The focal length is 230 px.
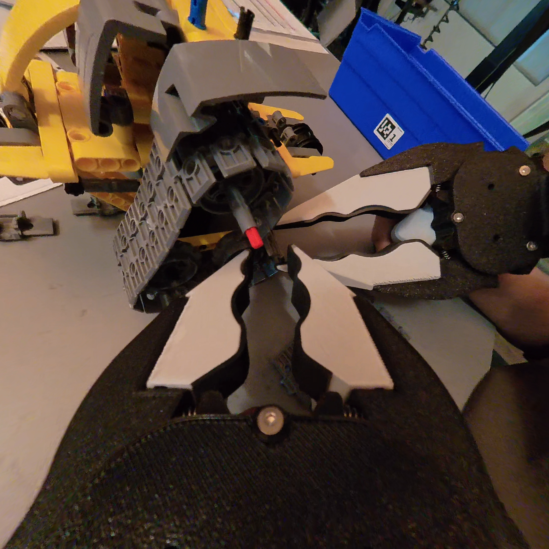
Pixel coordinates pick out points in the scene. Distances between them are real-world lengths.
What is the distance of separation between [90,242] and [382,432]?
0.18 metres

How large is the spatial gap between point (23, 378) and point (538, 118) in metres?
6.85

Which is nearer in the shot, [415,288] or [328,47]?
[415,288]

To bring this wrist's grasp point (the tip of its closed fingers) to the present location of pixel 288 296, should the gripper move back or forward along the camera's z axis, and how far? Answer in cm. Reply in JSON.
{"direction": "forward", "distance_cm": 3.8}

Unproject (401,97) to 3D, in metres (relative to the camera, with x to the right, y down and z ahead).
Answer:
(0.177, -0.246, 0.321)

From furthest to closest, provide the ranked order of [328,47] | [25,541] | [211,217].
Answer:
[328,47]
[211,217]
[25,541]

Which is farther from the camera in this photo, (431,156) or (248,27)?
(431,156)

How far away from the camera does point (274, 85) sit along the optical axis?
0.242ft

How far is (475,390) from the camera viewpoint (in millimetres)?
230

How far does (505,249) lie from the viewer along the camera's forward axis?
0.442 ft

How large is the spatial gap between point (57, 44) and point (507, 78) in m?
6.84

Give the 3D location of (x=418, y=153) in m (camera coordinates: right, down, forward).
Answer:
(0.089, -0.074, 0.142)

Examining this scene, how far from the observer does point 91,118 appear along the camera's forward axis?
8.1 cm

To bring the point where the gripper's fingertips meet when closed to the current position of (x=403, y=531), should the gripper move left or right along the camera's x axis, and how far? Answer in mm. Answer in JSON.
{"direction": "right", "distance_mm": 21}

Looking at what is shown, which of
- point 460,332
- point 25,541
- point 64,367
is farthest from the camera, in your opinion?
point 460,332

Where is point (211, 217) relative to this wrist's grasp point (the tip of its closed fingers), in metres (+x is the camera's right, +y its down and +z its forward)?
(-0.048, -0.029, 0.023)

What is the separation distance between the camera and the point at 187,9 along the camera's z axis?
75 mm

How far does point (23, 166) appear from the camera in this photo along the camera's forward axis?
8.4 centimetres

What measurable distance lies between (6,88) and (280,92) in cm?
9.8

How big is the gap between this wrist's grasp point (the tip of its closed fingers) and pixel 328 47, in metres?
3.85

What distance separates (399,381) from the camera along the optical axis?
0.07 metres

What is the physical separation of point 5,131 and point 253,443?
135 mm

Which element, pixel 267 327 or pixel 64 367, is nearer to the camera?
pixel 64 367

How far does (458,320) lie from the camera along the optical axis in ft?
0.88

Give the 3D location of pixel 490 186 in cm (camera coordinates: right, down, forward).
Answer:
(12.8, -5.2, 13.7)

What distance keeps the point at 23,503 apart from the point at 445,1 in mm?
6354

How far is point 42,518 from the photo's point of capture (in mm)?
42
